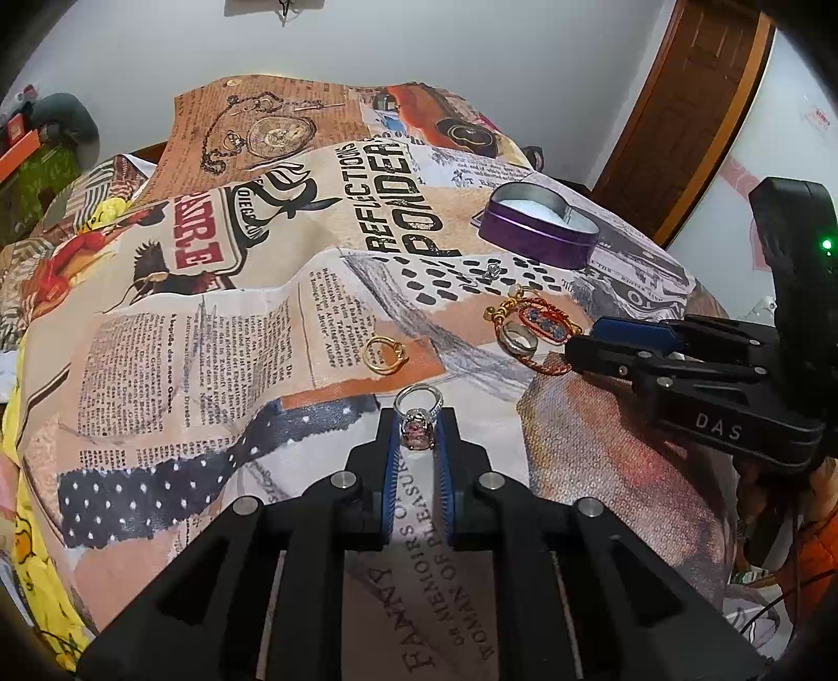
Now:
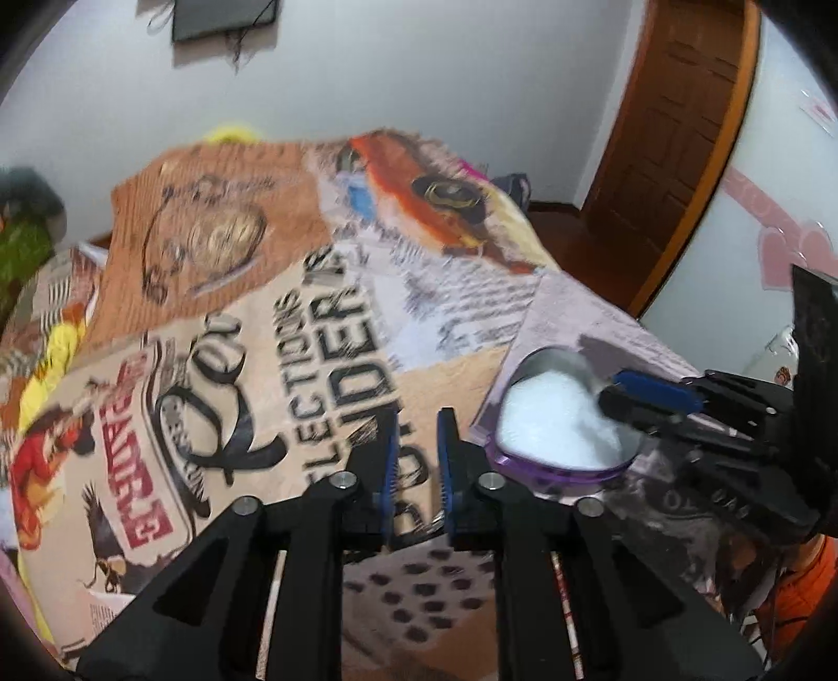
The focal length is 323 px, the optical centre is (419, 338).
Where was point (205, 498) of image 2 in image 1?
[264, 232]
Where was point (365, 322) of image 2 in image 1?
[402, 159]
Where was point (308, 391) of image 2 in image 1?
[361, 181]
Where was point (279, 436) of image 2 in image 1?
[336, 197]
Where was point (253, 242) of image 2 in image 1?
[304, 140]
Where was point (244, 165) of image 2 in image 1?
[298, 90]
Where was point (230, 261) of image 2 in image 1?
[283, 150]
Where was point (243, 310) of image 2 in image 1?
[306, 157]
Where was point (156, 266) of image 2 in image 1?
[216, 149]
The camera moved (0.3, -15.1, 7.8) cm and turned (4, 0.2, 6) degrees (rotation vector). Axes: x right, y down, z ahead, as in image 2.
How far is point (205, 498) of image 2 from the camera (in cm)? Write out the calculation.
Match in image 1: (264, 232)
Lens distortion: too large to triangulate
Depth by eye ≈ 14.6 cm
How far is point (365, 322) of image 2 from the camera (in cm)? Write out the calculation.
Match in image 1: (402, 159)
Lens distortion: too large to triangulate
Depth by eye ≈ 23.5 cm
